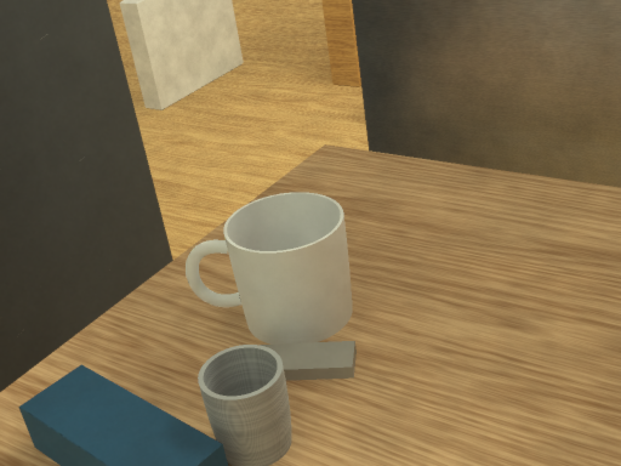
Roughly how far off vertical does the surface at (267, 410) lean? Roughly 1 deg.
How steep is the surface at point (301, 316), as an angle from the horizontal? Roughly 87 deg.
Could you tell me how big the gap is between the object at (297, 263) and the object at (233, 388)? Roughly 7.1 centimetres.
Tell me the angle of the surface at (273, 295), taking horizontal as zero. Roughly 88 deg.
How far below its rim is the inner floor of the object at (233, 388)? Roughly 5.5 centimetres.
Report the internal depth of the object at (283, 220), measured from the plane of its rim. Roughly 7.8 centimetres.
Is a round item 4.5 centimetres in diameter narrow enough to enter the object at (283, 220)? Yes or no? Yes.
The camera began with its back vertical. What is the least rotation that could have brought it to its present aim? Roughly 30 deg.
